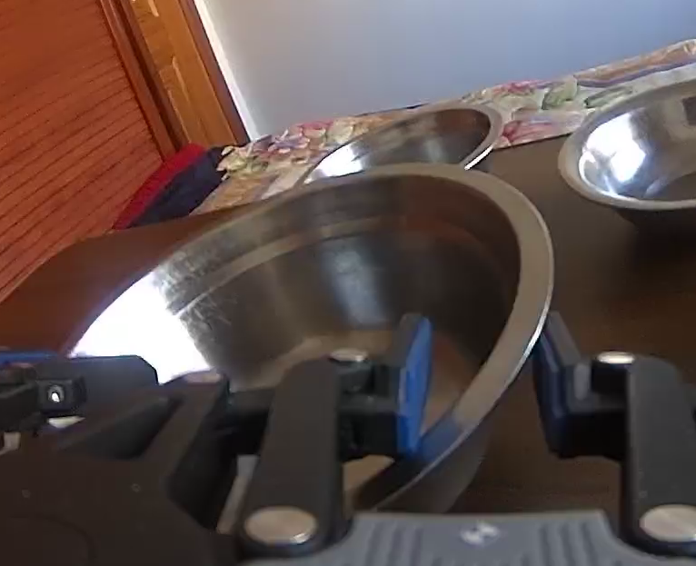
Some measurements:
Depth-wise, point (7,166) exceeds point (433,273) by 89.0 cm.
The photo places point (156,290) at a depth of 20.4 cm.
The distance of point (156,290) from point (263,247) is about 3.8 cm.
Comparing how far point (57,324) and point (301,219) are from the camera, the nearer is point (301,219).
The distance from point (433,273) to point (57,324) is 37.4 cm.
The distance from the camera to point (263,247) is 21.5 cm.
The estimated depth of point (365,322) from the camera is 20.5 cm.
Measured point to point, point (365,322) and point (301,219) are 3.8 cm apart.
